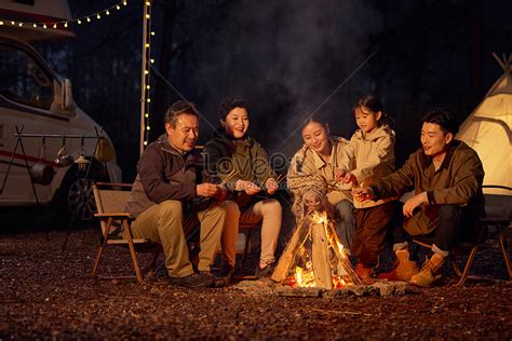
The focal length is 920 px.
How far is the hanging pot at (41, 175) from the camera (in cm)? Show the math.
Opposite edges: (30, 173), (55, 173)
True size: about 27.3 cm
Size in the image = 55 - 30 = 25 px
Distance from the camera = focal length * true size / size in the image = 920 * 27.3 / 25 = 1004.6 cm
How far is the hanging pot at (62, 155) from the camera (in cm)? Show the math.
Opposite edges: (63, 146), (63, 167)
True size: about 20.9 cm
Size in the image = 167 - 146 = 21 px
Distance from the camera = focal length * true size / size in the image = 920 * 20.9 / 21 = 915.6 cm
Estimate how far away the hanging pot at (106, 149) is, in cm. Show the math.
Opposite edges: (104, 137), (104, 162)
True size: about 27.4 cm
Size in the image = 162 - 137 = 25 px
Distance from the camera = focal length * true size / size in the image = 920 * 27.4 / 25 = 1008.3 cm
